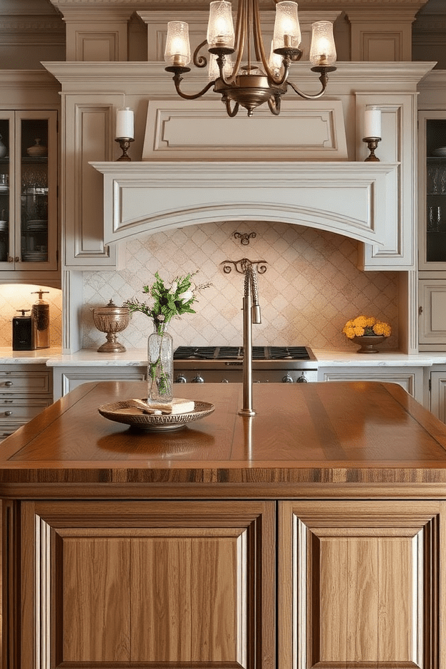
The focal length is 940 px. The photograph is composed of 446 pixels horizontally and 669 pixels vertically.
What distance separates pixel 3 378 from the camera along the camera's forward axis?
580 cm

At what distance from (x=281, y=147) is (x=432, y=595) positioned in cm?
343

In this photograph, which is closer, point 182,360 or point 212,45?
point 212,45

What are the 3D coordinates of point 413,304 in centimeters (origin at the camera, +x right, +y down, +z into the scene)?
(118, -19, 580)

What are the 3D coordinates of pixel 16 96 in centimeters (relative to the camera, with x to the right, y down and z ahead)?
(-131, -151, 597)

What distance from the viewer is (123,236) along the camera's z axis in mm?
5622

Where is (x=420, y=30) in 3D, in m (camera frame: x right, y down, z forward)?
(1.31, -2.02, 6.16)

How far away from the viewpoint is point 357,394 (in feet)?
12.5

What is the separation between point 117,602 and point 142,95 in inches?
146

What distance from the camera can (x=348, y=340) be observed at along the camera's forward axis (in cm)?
618

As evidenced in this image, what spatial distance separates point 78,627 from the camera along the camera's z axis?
9.01 feet

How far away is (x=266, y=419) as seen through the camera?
10.5 feet

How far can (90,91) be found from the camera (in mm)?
5700

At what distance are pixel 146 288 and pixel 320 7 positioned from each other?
10.2 ft

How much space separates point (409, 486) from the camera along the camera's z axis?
8.55 ft

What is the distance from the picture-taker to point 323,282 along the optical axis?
616 cm

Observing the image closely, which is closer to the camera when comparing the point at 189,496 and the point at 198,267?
the point at 189,496

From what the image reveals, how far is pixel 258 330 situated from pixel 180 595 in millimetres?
3572

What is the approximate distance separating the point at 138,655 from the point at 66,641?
21cm

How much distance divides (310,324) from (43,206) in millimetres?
1893

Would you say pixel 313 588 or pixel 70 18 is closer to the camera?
pixel 313 588
